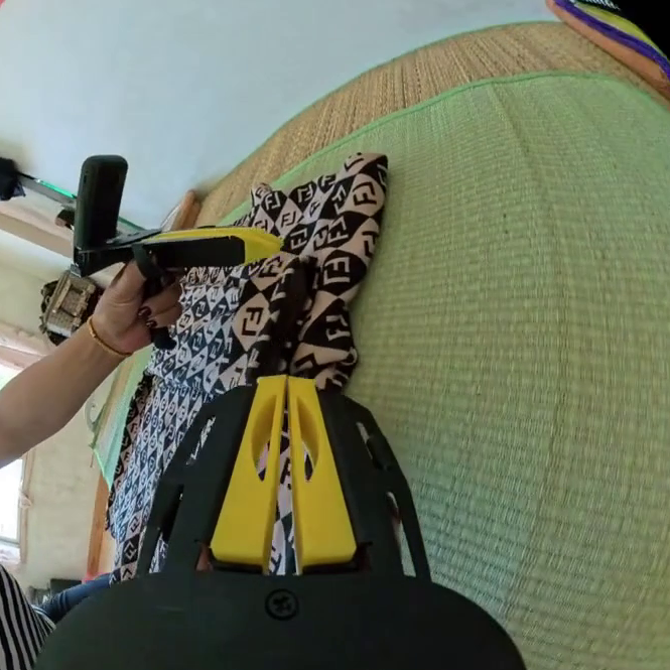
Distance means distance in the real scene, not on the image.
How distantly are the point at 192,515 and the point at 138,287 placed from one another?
0.702 feet

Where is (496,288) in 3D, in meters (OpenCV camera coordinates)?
(0.089, -0.028, 0.146)

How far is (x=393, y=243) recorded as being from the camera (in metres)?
0.212

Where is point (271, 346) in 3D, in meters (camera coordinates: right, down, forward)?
(-0.041, 0.007, 0.179)

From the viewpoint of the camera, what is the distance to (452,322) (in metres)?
0.156

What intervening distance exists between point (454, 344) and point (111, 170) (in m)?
0.283

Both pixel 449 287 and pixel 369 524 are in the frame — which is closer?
pixel 369 524

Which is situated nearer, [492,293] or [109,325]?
[492,293]

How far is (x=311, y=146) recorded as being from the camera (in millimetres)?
390

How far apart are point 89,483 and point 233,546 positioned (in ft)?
10.770

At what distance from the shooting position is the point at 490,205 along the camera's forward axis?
0.166 metres

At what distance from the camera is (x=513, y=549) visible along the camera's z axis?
8.7 cm

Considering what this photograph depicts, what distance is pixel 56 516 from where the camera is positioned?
147.7 cm

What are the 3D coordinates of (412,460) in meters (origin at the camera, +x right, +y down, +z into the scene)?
(0.042, 0.063, 0.136)

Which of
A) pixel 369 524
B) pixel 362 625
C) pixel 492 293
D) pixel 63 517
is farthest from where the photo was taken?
pixel 63 517

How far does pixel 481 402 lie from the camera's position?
12.8 cm

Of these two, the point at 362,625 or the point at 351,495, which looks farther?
the point at 351,495

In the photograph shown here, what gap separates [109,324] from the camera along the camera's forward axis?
0.208m

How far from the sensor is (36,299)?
1638 millimetres

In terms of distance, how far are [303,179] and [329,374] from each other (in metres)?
0.294

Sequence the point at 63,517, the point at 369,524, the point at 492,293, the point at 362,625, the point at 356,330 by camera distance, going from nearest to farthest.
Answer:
the point at 362,625
the point at 369,524
the point at 492,293
the point at 356,330
the point at 63,517

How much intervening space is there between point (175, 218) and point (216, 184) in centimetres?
15.5

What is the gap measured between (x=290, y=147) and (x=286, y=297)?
0.402 meters
